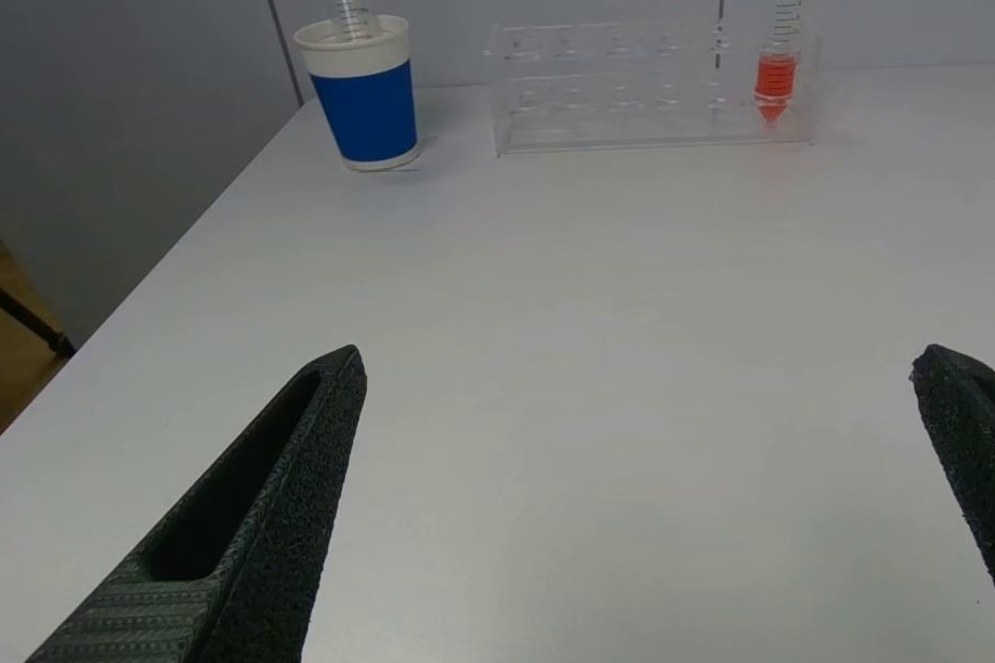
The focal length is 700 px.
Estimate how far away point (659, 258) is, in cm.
41.2
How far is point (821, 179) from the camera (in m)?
0.48
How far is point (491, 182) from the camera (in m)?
0.50
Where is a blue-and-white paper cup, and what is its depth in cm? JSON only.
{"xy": [359, 68], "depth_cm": 47.8}
